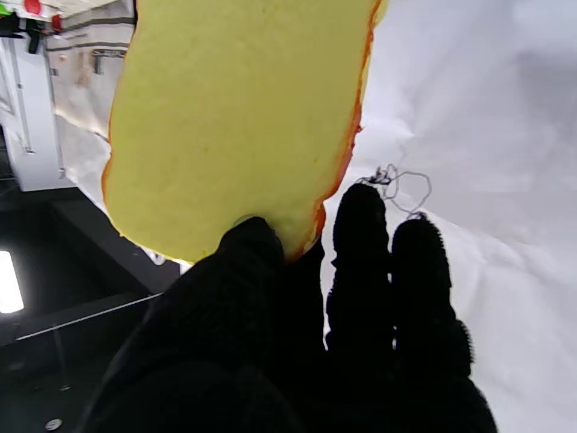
Q: From this vantage point, how far off is point (76, 266)? [centimeters] Reply in plain English.
A: The camera sees point (76, 266) at a depth of 404 cm.
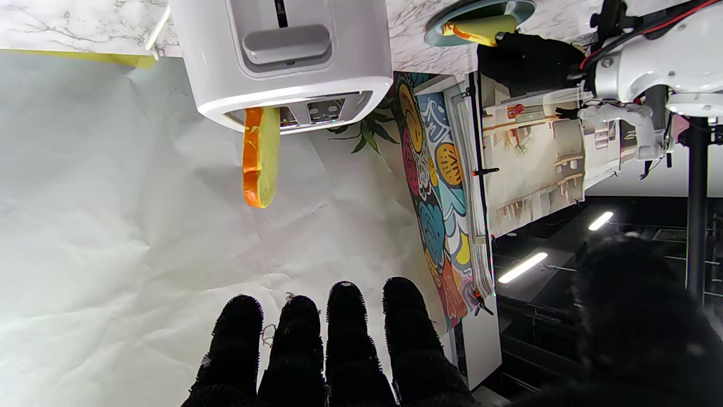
Q: From this vantage point, how far off is point (518, 252)? [centimeters] Reply in plain English.
A: The camera sees point (518, 252) at a depth of 438 cm.
